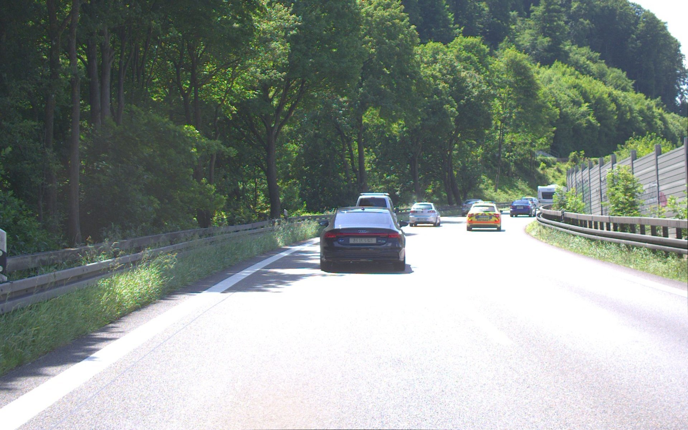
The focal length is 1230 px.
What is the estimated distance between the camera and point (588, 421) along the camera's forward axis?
865 cm

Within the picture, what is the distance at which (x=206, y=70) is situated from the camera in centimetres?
4926

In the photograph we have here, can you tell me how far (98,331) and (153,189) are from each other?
20.5m

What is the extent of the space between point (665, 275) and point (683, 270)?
2.84ft

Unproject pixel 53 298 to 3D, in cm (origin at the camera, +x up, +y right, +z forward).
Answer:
(-93, -307, 1306)

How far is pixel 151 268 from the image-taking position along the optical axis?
60.6ft

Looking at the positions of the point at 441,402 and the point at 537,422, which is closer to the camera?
the point at 537,422

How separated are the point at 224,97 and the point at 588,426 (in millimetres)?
46947

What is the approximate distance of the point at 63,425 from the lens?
27.2ft

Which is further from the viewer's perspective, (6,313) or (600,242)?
(600,242)

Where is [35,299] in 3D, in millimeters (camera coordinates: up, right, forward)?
(-943, -3289, 13185)

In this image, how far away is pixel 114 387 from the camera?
10.0 m

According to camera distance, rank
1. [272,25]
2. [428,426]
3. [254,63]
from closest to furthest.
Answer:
[428,426] → [272,25] → [254,63]

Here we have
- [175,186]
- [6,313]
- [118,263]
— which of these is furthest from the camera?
[175,186]

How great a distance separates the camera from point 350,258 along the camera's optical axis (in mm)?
25667

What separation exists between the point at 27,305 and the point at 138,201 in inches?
769

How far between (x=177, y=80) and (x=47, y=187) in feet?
72.0

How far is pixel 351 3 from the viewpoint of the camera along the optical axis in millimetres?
60323

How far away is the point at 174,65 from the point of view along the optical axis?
148 feet

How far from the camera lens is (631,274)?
26.3 metres

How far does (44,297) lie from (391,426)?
6487 mm

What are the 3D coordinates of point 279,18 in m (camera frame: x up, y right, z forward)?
(7.64, -2.49, 49.07)

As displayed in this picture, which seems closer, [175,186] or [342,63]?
[175,186]
